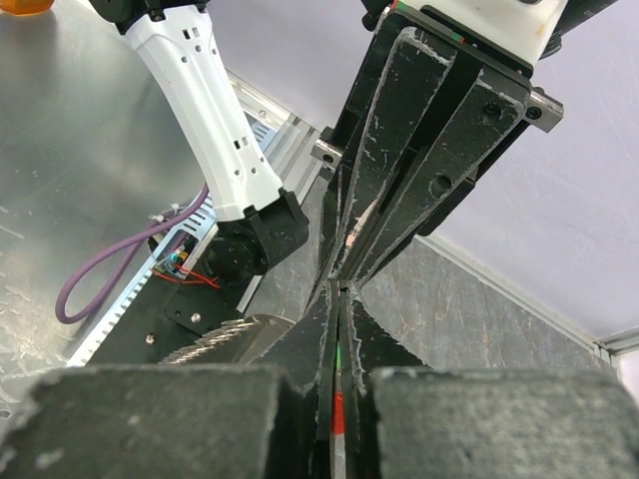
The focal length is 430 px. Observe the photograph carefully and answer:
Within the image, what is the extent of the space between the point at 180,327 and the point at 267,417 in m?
0.487

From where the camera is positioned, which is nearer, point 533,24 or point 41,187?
point 533,24

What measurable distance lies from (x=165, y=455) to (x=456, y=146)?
150 millimetres

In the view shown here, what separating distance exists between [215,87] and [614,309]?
0.835 m

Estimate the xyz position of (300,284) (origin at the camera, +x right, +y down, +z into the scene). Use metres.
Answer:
(-0.025, 0.062, 0.590)

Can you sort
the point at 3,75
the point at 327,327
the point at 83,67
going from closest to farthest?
the point at 327,327
the point at 3,75
the point at 83,67

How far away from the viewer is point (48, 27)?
602 millimetres

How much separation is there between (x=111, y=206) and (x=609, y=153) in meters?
0.670

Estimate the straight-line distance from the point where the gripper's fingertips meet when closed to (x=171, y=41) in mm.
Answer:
324

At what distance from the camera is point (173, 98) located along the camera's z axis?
15.71 inches

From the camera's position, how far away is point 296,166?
2.239 feet

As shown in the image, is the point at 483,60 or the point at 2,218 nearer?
the point at 483,60

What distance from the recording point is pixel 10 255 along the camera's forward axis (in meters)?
0.454

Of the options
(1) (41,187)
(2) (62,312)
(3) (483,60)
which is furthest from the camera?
(1) (41,187)

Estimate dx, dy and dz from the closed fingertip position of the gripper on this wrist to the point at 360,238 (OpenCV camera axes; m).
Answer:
(0.010, -0.018, 0.024)

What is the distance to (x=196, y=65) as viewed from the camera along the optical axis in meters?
0.392

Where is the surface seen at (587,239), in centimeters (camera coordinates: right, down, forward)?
(46.2, 0.1, 71.2)

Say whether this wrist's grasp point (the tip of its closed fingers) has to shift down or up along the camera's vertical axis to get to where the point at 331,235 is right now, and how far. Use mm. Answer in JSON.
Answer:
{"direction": "up", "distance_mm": 19}

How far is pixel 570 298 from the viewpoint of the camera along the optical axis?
82.9 cm

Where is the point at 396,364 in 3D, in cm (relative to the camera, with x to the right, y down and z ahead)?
(1.4, 2.2, 7.6)

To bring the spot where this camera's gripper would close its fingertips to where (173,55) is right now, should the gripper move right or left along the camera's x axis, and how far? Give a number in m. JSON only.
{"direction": "left", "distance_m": 0.133}

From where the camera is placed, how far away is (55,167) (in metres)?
0.517

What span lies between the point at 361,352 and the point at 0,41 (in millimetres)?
683

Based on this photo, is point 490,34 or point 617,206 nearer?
point 490,34

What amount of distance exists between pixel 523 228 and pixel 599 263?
156mm

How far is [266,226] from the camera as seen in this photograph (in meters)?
0.438

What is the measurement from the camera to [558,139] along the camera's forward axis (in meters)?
0.603
